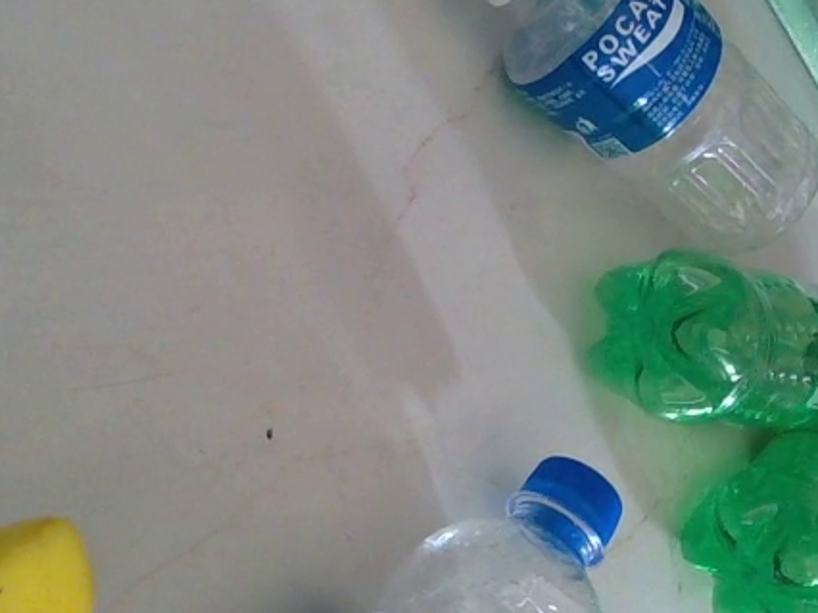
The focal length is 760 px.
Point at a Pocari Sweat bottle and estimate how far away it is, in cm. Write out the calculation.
Location: (615, 52)
Edges: (570, 132), (698, 4)
Size in pixels = √((698 − 570)² + (132 − 4)²) = 181 px
True size ≈ 5.8 cm
Depth = focal length × true size ÷ size in pixels = 760 × 5.8 ÷ 181 = 24.4 cm
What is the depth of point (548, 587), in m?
0.192
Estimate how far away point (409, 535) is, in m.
0.226
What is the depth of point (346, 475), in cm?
21.7
